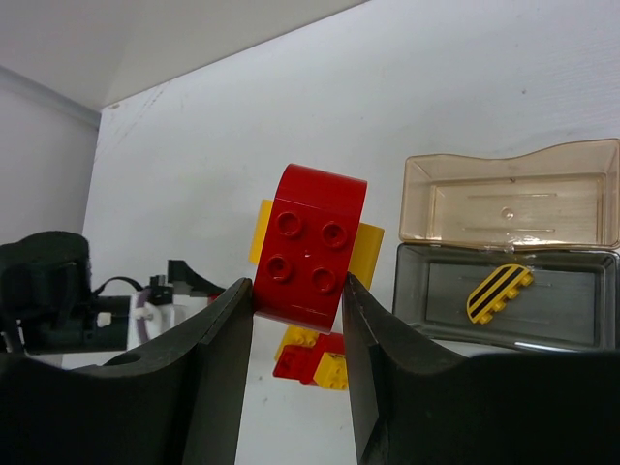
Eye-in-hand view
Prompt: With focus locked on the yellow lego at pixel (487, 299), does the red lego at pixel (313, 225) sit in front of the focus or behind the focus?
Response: in front of the focus

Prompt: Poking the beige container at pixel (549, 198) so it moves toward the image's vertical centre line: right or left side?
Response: right

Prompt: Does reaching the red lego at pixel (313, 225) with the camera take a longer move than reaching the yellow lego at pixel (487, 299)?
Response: no

